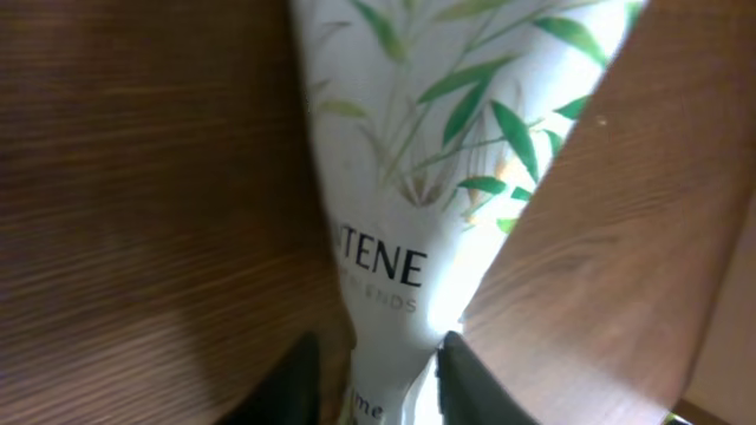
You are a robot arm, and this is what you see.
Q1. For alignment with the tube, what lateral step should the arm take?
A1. Maybe 1.6 centimetres right.

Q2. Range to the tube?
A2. 7.6 centimetres.

